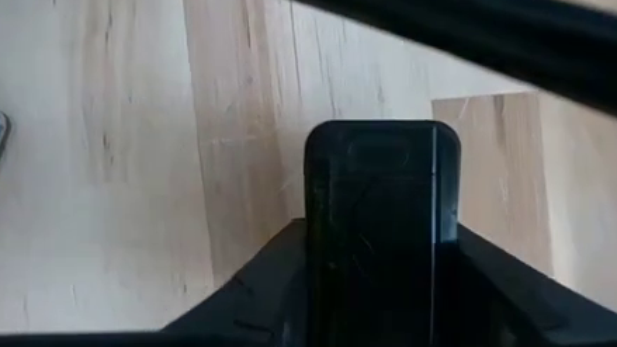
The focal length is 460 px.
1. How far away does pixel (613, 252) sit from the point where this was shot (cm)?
17.9 centimeters or so.
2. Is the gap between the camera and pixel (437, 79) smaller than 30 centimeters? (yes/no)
Yes
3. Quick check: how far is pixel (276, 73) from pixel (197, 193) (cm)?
That's roughly 5.2 centimeters.
